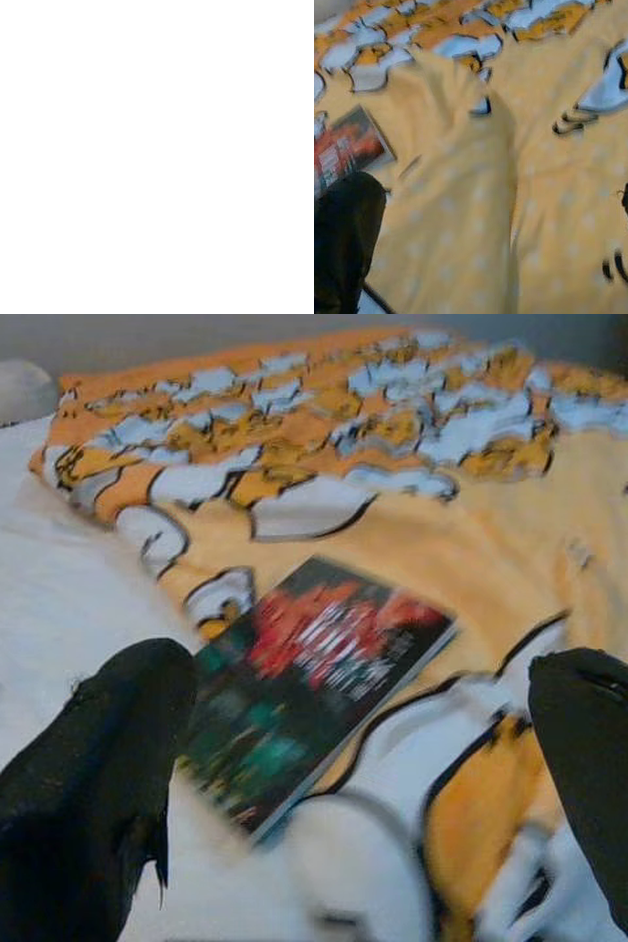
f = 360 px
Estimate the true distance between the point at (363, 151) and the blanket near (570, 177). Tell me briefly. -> The blanket near (570, 177) lies at a distance from the point at (363, 151) of about 219 mm.
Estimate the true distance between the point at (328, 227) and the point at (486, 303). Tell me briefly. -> The point at (486, 303) lies at a distance from the point at (328, 227) of about 200 mm.
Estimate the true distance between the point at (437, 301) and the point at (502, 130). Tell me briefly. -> The point at (502, 130) lies at a distance from the point at (437, 301) of about 165 mm.
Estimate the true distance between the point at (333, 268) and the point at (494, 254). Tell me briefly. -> The point at (494, 254) lies at a distance from the point at (333, 268) of about 205 mm.
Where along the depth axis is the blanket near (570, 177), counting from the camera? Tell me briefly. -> The estimated depth of the blanket near (570, 177) from the camera is 292 mm.
